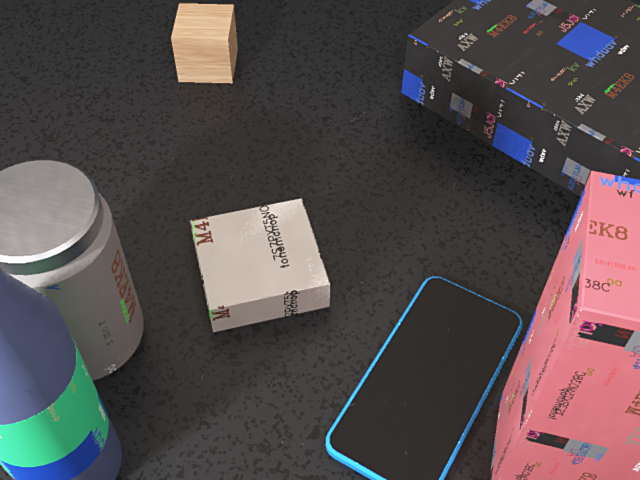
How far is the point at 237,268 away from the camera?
20.77 inches

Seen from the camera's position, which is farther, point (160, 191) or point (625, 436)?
point (160, 191)

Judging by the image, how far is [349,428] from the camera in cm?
48.1

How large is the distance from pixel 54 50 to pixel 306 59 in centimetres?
22.0

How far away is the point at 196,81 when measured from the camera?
2.229 ft

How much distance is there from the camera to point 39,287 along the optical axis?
419mm

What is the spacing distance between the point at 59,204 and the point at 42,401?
111mm

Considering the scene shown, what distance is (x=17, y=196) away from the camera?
43.0 cm

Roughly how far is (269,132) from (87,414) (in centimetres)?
30.3

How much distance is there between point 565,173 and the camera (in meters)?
0.60

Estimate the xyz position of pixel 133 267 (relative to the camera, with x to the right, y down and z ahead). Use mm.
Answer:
(-130, 19, 562)

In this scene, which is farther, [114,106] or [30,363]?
[114,106]

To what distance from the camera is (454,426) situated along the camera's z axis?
18.98 inches

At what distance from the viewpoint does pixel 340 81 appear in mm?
682

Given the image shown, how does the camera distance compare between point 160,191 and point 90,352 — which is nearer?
point 90,352

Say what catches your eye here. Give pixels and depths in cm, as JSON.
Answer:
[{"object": "jar", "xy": [71, 258], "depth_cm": 41.8}, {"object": "phone", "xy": [425, 385], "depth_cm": 49.9}]

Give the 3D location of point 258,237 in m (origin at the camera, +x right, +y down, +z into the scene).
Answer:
(-0.041, -0.002, 0.543)

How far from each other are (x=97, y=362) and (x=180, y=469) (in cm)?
8.2
